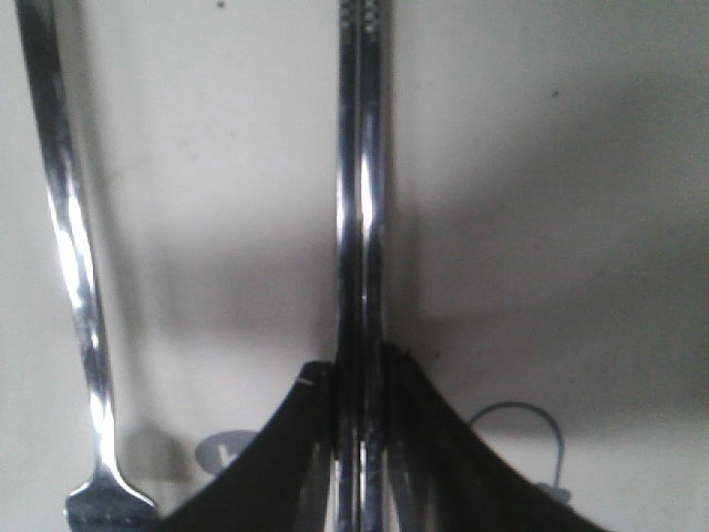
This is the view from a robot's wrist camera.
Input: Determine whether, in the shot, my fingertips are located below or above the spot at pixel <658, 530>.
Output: Above.
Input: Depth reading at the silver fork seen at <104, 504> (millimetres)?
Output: Roughly 128 mm.
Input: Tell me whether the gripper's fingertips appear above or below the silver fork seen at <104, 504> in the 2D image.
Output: Above.
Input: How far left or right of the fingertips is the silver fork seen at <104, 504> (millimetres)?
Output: 60 mm to the left.
